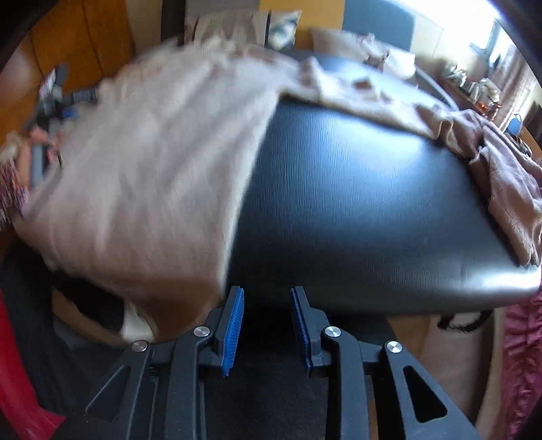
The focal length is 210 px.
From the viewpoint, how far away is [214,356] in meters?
0.064

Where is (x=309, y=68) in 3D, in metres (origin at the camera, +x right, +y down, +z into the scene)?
(0.073, -0.282, 0.263)

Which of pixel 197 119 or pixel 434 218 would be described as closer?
pixel 434 218

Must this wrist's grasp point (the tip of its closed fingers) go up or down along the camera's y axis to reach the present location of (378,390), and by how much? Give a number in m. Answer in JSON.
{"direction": "down", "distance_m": 0.020}

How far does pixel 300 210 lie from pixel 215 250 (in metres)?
0.066

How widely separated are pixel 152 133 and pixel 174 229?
138 millimetres

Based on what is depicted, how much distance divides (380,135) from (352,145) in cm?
5.7

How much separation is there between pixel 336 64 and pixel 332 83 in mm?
205

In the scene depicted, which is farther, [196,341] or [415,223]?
[415,223]

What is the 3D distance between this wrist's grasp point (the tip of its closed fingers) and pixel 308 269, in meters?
0.030

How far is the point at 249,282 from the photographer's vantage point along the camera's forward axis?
13.0 centimetres

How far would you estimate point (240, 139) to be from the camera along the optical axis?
0.578ft

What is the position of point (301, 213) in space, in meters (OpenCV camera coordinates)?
(0.025, -0.016, 0.147)

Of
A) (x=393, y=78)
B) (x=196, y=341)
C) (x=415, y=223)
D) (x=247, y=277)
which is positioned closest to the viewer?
(x=196, y=341)

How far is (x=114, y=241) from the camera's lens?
0.425 ft

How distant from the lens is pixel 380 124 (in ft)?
0.686

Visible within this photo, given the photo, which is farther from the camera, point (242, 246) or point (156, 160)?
point (156, 160)

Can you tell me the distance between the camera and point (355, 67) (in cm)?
35.4

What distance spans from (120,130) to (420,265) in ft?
1.199

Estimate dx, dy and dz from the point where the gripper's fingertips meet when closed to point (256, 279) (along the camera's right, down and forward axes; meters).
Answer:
(-0.008, -0.009, 0.001)

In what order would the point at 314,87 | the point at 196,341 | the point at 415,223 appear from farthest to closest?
the point at 314,87 > the point at 415,223 > the point at 196,341

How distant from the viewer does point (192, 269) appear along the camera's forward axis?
130 millimetres

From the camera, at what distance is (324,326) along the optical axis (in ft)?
0.257

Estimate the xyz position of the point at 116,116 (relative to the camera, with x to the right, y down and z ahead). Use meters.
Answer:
(-0.232, -0.184, 0.218)

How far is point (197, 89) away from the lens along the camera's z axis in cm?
23.6

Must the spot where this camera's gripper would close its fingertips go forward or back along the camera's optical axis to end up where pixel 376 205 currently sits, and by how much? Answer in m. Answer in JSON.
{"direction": "forward", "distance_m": 0.025}

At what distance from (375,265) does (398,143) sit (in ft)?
0.549
